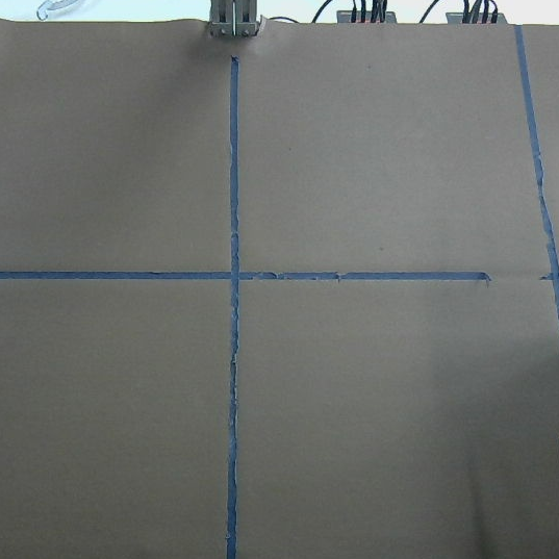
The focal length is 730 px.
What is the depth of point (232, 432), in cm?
82.6
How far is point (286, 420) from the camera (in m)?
0.832
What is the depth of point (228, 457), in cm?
81.8
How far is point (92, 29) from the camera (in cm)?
103.2
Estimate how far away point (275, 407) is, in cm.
83.8
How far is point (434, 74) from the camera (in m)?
1.016
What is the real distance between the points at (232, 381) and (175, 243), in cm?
19.7
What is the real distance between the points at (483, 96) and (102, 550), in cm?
77.4
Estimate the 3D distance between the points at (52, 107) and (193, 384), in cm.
44.1
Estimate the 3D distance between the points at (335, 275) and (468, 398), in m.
0.217
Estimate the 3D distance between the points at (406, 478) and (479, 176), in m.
0.416
